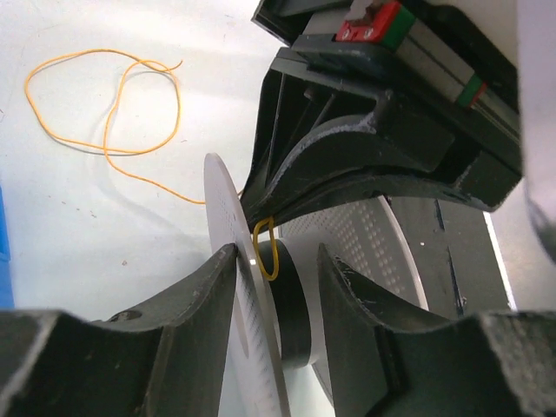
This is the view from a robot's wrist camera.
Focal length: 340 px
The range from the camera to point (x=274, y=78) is 154 mm.
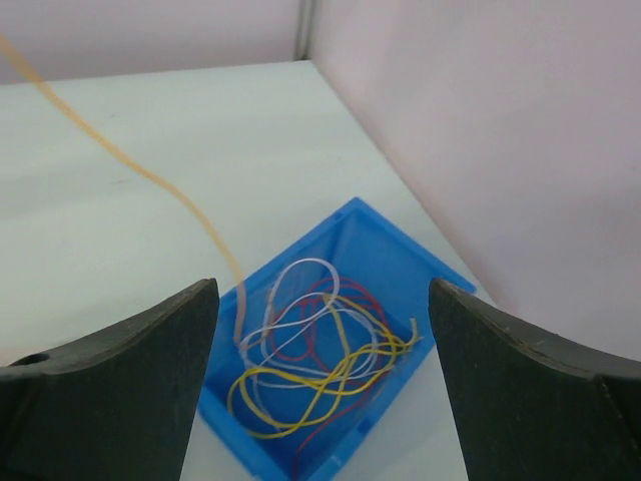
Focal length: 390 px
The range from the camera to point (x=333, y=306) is 445 mm.
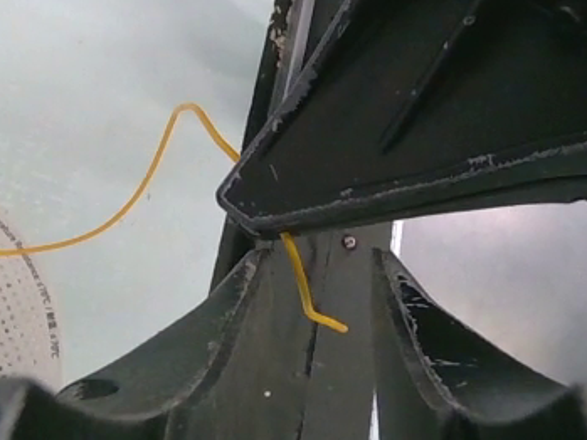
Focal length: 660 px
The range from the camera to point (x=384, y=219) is 142 mm.
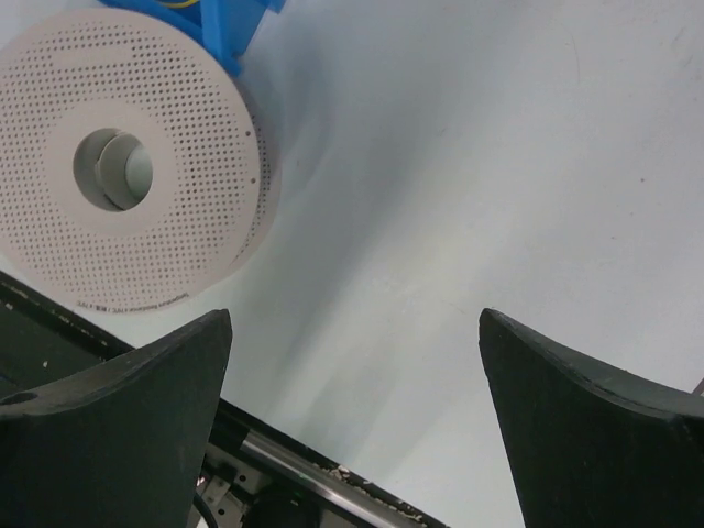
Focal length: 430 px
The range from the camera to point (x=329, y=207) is 346 mm.
